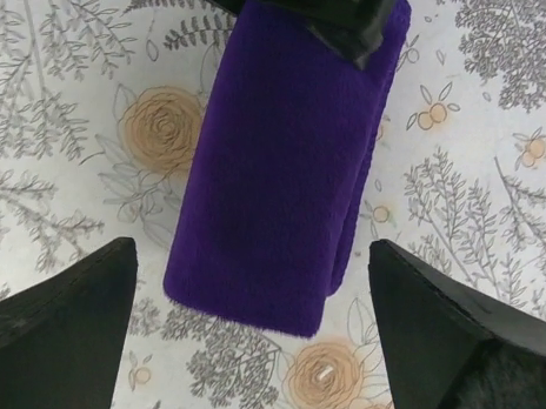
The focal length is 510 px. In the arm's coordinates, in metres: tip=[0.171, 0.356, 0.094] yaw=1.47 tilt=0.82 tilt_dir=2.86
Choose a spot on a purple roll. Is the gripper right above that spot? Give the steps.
Purple roll: pixel (280, 185)
Spot straight below the gripper: (235, 231)
Error right in the image ≈ 0.015 m
Error up in the image ≈ 0.017 m
Image right, in the arm's axes = (cos(yaw), sin(yaw)) = (cos(1.47), sin(1.47)) = (0.101, 0.995)
Image up, in the arm's axes = (-sin(yaw), cos(yaw)) = (-0.995, 0.101)
Move = error right · image right + error up · image up = 0.015 · (0.101, 0.995) + 0.017 · (-0.995, 0.101) = (-0.015, 0.017) m
New position = tip + move = (0.171, 0.356) + (-0.015, 0.017) = (0.156, 0.373) m
Length of the move = √((-0.015)² + 0.017²) = 0.023 m
Lined up (within 0.02 m)? 0.023 ≥ 0.02, so no
